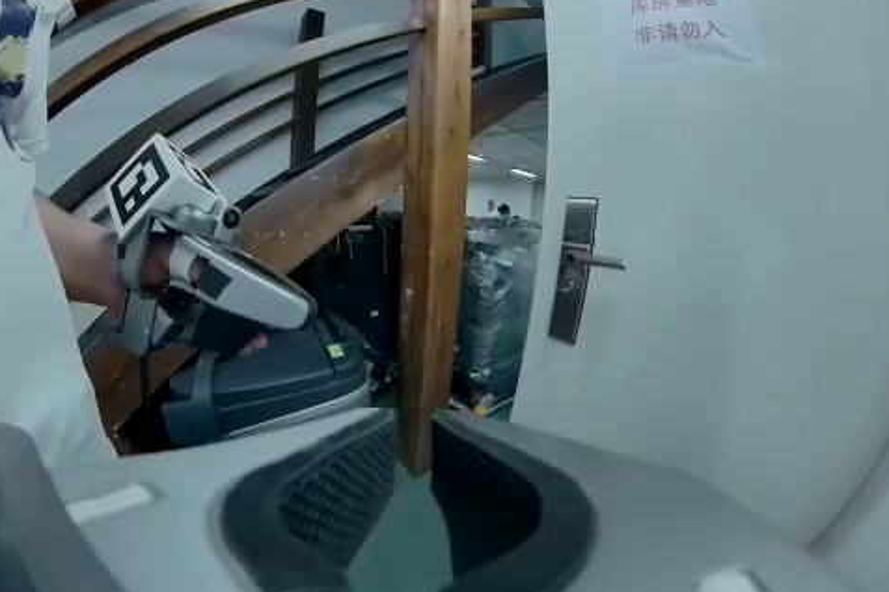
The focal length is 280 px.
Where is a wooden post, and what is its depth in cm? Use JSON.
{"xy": [438, 64], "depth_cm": 69.7}
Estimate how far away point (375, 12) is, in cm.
179.2
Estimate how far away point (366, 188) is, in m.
0.796
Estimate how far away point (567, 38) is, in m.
0.485
